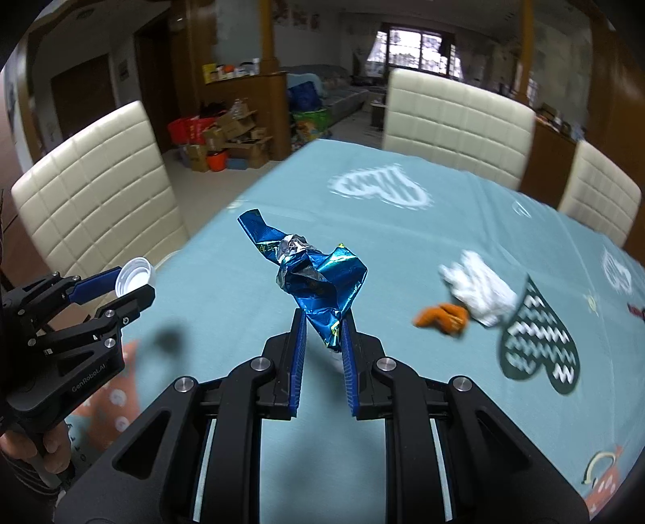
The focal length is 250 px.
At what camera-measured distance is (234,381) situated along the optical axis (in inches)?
2.62

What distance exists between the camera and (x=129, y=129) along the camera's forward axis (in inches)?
15.17

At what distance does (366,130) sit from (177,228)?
9.663ft

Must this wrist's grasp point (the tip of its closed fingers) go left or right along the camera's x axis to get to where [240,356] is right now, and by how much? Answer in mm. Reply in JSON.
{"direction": "left", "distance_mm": 72}

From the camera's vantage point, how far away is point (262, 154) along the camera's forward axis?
2.125 metres

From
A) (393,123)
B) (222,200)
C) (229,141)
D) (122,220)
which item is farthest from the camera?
(229,141)

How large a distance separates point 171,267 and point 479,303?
1.149ft

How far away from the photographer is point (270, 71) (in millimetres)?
1677

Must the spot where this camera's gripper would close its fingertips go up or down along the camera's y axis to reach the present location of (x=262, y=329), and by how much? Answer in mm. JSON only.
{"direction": "down", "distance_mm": 28}

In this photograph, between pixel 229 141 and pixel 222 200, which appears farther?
pixel 229 141

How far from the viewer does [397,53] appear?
12.699 ft

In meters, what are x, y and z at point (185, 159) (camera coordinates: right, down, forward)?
(-1.464, -1.062, 2.225)

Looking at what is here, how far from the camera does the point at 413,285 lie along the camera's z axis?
0.252 m

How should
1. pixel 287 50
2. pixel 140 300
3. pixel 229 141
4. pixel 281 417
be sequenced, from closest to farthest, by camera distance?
pixel 281 417
pixel 140 300
pixel 229 141
pixel 287 50

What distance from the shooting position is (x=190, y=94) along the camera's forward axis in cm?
187.1

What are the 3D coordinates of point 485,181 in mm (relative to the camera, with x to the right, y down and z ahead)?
(350, -165, 432)

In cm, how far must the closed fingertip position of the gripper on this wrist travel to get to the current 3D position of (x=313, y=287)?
2.6

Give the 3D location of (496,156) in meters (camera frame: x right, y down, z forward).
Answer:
(0.445, -0.261, 0.478)

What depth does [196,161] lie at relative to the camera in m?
2.140

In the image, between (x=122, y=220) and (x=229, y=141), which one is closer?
(x=122, y=220)

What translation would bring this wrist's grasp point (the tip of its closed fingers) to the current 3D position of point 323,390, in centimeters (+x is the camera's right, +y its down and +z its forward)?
(0.0, 6.8, 5.0)

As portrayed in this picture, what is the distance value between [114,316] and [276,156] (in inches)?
93.08

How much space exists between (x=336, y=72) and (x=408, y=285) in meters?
5.267

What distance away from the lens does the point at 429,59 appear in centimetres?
370.8

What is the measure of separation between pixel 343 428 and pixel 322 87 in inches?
117.66

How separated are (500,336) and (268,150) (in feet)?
7.765
